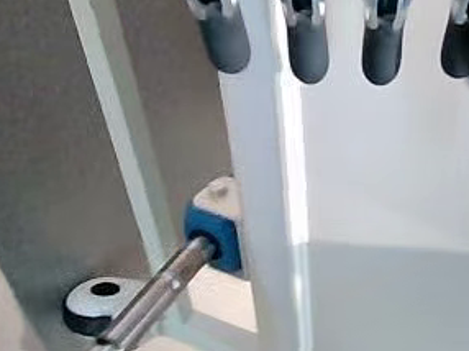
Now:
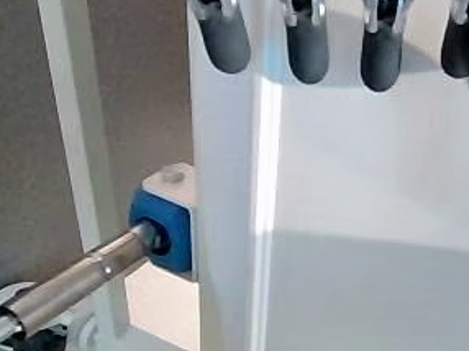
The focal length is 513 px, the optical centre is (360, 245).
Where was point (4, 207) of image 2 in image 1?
[69, 214]
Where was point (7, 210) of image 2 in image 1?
[73, 216]
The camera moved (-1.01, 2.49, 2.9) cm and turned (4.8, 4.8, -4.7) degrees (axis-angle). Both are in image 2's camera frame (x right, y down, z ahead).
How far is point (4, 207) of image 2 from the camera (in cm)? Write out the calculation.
In image 1: (69, 214)
Lens distortion: small
With the camera's turn undone = (69, 214) rotated by (-4.8, -4.8, 4.7) degrees = (12, 230)
Shift in y = 230 - 207 = 23 px
Pixels from centre = 230 - 245 = -15 px
Depth = (focal length × move down - pixels from centre × move ahead) / shift = (513 × 2.49 - (-15) × 2.9) / 23 = (1277.37 - (-43.5)) / 23 = 1320.87 / 23 = 57.4 cm
